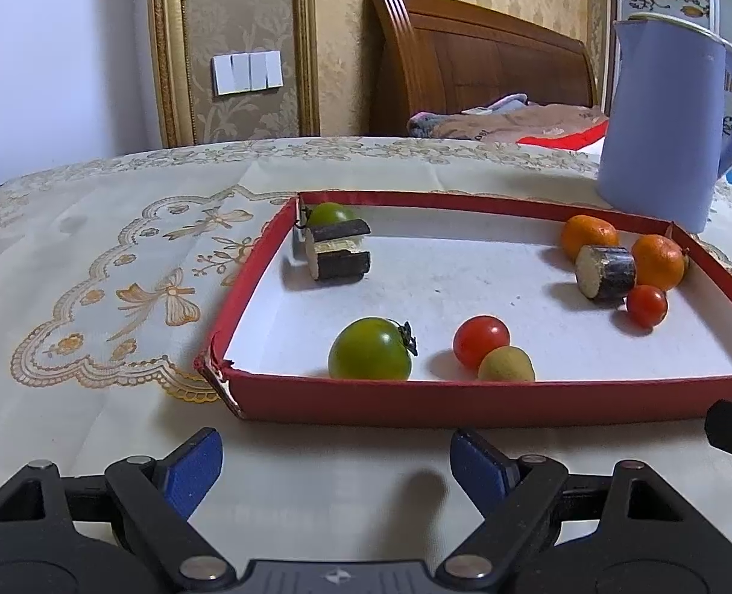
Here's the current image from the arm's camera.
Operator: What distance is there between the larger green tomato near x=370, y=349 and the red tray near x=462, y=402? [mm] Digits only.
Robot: 43
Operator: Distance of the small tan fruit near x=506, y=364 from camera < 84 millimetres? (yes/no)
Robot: No.
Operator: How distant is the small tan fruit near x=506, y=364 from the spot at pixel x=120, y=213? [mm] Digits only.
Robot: 390
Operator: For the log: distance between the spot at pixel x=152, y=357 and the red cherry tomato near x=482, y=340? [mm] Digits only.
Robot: 166
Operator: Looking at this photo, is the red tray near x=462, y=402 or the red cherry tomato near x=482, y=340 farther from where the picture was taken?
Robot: red cherry tomato
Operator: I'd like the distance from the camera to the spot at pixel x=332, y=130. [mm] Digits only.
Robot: 1190
